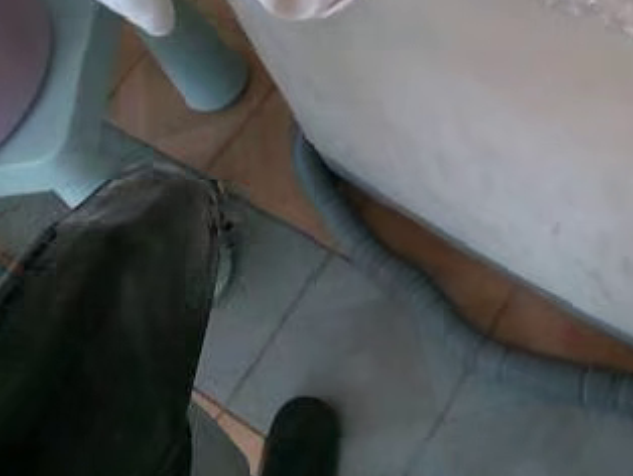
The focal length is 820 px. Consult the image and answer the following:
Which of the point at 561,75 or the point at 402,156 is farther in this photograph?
the point at 402,156

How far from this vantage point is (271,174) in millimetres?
918

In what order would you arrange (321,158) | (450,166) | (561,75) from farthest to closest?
(321,158)
(450,166)
(561,75)

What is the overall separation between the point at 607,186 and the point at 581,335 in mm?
343

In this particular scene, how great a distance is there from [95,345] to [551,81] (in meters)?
0.338

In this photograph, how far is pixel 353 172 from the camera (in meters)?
0.831

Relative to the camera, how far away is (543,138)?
442mm

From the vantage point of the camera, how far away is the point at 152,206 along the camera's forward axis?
8.7 cm

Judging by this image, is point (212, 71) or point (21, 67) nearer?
point (21, 67)

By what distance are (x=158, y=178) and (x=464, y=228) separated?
0.667 m

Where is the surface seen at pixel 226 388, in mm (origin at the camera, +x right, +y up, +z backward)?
(-85, -146, -854)

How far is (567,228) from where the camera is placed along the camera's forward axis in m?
0.557

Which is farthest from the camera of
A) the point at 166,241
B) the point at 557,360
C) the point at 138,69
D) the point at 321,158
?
the point at 138,69

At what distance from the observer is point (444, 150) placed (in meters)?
0.583

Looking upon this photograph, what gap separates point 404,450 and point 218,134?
0.408 meters

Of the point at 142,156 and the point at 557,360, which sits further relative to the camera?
the point at 142,156

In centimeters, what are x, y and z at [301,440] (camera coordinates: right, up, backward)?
(-1.1, -18.6, -79.9)

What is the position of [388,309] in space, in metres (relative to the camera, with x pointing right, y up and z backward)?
(0.073, -0.071, -0.830)

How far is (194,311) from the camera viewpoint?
0.098m

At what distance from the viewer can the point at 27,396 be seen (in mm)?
66

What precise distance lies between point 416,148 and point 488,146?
0.120 metres

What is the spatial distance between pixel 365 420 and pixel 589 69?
0.530 meters

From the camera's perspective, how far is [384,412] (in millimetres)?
798
